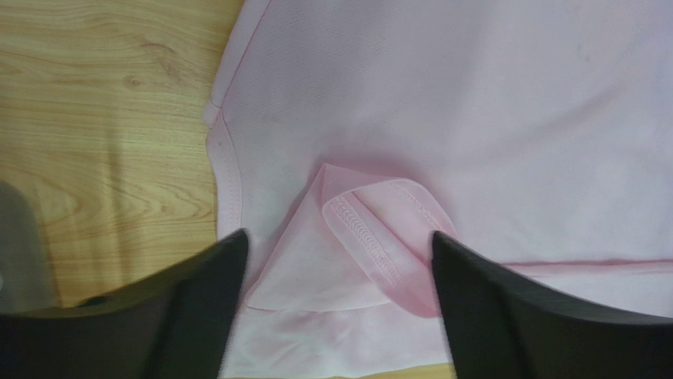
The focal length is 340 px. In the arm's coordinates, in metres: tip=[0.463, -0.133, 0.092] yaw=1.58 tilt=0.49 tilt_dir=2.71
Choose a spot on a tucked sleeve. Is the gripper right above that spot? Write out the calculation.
Tucked sleeve: pixel (379, 237)
Spot straight below the gripper: (314, 173)
Error right in the image: about 0.042 m
Error up in the image: about -0.044 m
Image right, in the arm's axes = (cos(yaw), sin(yaw)) = (cos(1.58), sin(1.58)) = (-0.009, 1.000)
Image up, in the arm's axes = (-sin(yaw), cos(yaw)) = (-1.000, -0.009)
Move = error right * image right + error up * image up = 0.042 * (-0.009, 1.000) + (-0.044) * (-1.000, -0.009) = (0.044, 0.042) m
Target = tip + move = (0.463, -0.133) + (0.044, 0.042) = (0.507, -0.091) m
Distance to move = sqrt(0.044^2 + 0.042^2) = 0.061 m
Lined up (within 0.02 m)? 0.061 >= 0.02, so no
